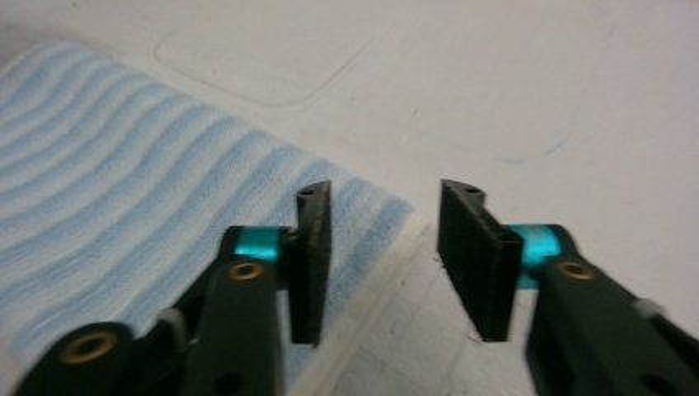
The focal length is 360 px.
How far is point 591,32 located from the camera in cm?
23.0

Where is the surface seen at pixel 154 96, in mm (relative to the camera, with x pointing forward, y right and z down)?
(199, -109, -56)

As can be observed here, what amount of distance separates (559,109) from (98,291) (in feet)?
0.778

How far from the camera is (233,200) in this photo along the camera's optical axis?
0.164 meters

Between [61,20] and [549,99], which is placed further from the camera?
[61,20]

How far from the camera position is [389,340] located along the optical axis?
0.424 ft

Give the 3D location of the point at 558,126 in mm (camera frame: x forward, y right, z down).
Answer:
(184, 108, -37)

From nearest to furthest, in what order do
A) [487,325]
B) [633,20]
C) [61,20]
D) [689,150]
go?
1. [487,325]
2. [689,150]
3. [633,20]
4. [61,20]

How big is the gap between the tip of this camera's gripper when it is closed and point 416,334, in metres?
0.049

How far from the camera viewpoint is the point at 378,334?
131 millimetres

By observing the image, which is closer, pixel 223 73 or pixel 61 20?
pixel 223 73

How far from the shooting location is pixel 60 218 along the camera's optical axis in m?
0.168

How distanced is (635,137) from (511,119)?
5.8cm

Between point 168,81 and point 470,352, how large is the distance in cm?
23.3

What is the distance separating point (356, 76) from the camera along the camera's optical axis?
8.71 inches

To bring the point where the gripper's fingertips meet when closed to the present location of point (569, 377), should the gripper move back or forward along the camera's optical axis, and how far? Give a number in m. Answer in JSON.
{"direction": "back", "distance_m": 0.055}

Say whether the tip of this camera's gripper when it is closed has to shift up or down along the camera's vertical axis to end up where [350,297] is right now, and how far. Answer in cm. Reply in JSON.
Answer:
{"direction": "down", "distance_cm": 3.2}

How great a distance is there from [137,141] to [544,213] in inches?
7.98

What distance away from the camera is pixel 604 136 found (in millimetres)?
178

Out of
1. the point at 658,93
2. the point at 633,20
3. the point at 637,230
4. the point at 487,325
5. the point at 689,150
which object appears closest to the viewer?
the point at 487,325

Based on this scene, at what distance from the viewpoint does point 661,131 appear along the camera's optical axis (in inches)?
6.96

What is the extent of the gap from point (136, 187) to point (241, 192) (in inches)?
2.21

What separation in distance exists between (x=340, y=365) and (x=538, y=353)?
0.251ft

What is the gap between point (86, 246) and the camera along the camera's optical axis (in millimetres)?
159

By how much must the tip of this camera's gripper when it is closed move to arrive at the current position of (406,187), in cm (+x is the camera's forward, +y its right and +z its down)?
(5.6, 1.8, -1.1)

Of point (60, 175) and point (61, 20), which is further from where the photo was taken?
point (61, 20)

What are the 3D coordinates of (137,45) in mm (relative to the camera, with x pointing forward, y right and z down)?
(265, -157, -113)
